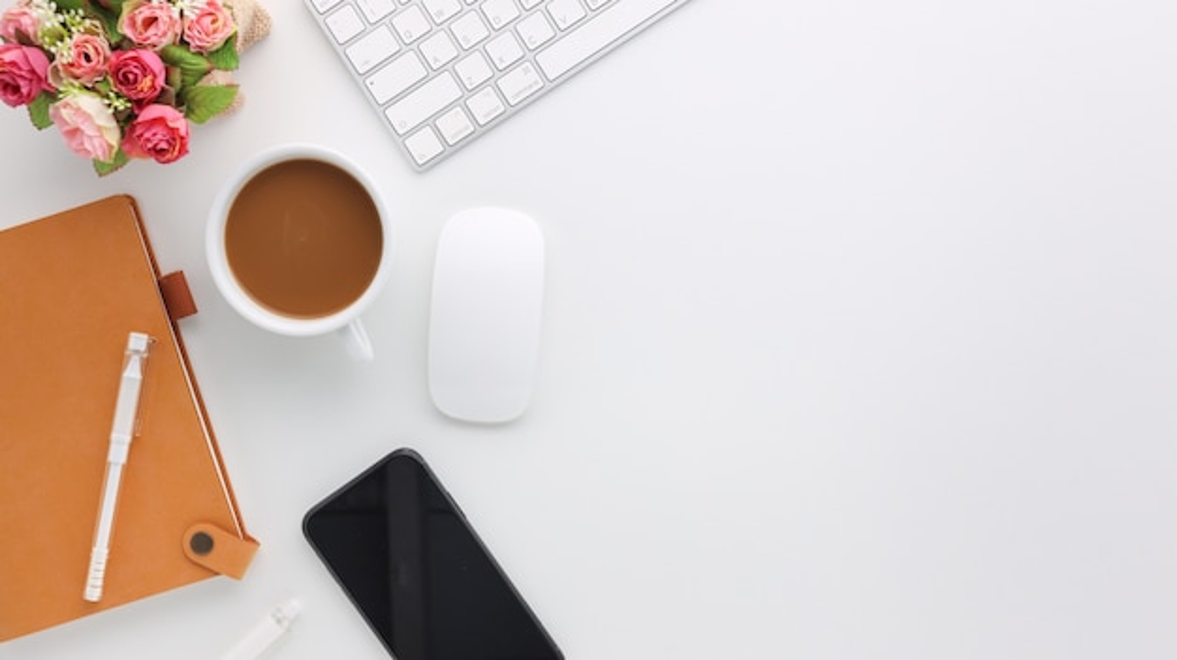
Quick check: how far is the white pen at pixel x=117, y=457 from the white coffee mug at pixel x=266, y=313?
[A] 0.545 m [B] 0.196 m [C] 0.327 m [D] 0.117 m
[D] 0.117 m
distance from camera to the keyboard key at pixel x=423, y=102?
[A] 0.728 m [B] 1.249 m
[A] 0.728 m
Note to self: check how much farther the spot at x=824, y=21 is from the camera than the pink rose at pixel x=87, y=125.
[A] 0.217 m [B] 0.052 m [C] 0.106 m [D] 0.025 m
[C] 0.106 m
Estimate the distance between the camera and the white computer mouse at pixel x=486, y=314.
[A] 0.161 m [B] 0.266 m [C] 0.727 m [D] 0.440 m
[C] 0.727 m
